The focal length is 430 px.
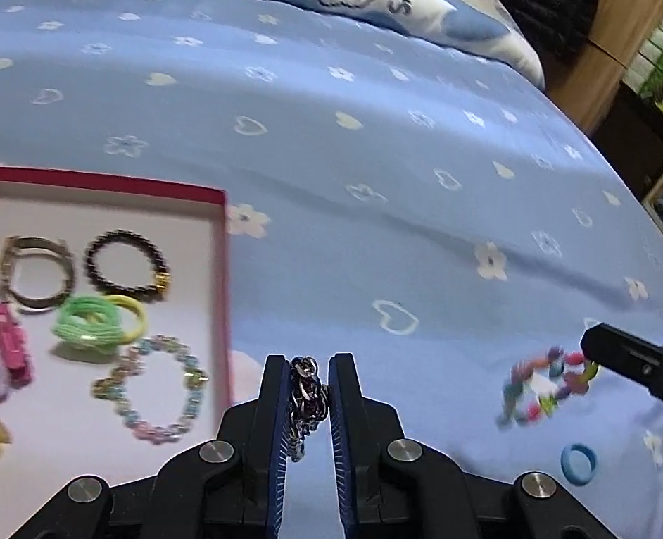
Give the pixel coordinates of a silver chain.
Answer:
(307,399)

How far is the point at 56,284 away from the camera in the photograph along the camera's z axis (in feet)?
0.877

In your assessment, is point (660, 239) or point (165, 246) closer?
point (165, 246)

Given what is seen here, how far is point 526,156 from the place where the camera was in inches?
26.61

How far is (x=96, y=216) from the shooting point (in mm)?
321

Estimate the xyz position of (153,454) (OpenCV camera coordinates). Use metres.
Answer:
(-0.100, 0.105, 0.217)

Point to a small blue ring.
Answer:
[579, 463]

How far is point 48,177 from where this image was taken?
12.26 inches

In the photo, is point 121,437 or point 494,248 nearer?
point 121,437

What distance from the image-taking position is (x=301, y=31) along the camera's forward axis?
767 millimetres

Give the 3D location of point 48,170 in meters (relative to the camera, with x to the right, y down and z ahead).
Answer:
(-0.240, -0.084, 0.309)

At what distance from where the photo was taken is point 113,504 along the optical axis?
63 millimetres

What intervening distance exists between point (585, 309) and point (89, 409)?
0.487 m

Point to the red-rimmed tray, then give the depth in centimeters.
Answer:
[218,282], 31.7 centimeters

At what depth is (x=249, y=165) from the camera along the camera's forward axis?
42.9 cm

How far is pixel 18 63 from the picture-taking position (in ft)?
1.435

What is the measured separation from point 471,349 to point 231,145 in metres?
0.313

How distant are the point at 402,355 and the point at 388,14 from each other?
93.6cm

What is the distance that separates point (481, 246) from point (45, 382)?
426 mm

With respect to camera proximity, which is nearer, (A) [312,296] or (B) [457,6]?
(A) [312,296]
